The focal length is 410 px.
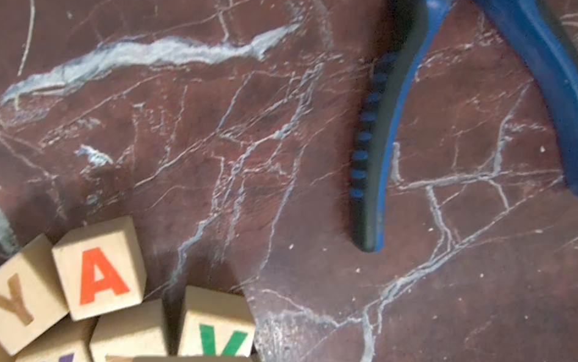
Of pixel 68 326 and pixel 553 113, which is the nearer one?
pixel 68 326

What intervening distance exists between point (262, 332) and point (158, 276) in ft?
0.19

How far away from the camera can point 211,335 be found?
0.533 ft

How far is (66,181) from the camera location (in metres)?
0.17

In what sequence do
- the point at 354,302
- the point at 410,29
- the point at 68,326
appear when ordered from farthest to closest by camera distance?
the point at 354,302 → the point at 410,29 → the point at 68,326

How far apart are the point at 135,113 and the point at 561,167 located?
0.662ft

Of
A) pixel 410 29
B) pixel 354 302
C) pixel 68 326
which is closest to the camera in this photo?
pixel 68 326

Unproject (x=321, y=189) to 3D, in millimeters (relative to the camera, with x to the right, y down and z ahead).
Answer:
(13, 4, 201)

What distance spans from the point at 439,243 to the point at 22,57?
0.21m

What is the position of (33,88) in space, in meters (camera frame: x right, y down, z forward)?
(-0.110, -0.038, 0.161)

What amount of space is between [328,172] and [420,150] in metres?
0.04

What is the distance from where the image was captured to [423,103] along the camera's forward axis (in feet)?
0.69

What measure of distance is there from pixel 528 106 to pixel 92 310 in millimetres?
212

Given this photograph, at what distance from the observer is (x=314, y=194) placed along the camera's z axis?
0.20 metres

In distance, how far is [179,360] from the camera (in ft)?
0.31

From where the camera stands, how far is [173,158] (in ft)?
0.59

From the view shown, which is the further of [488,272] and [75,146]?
[488,272]

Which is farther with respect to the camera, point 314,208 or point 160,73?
point 314,208

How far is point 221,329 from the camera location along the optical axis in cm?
16.3

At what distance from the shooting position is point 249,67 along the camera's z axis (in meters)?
0.19

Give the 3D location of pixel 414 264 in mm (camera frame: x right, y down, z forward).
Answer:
(58, 39, 218)

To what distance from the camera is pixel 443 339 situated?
22.8cm
